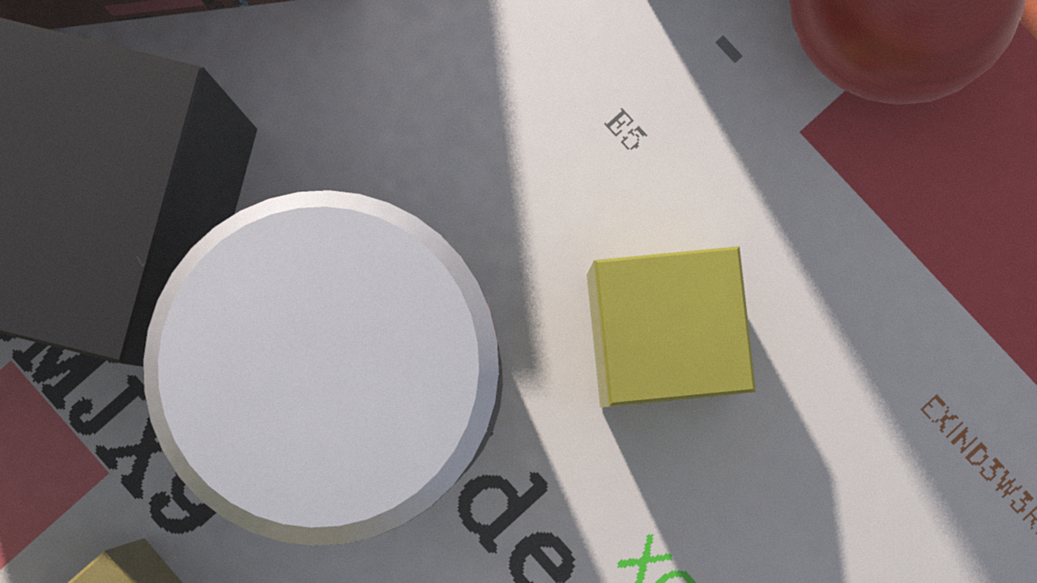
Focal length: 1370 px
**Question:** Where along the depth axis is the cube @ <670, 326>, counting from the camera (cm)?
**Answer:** 35.5 cm

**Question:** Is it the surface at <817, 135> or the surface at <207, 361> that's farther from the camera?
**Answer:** the surface at <817, 135>

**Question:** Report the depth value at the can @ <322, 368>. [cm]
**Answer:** 28.2 cm

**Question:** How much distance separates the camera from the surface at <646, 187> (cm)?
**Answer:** 39.7 cm

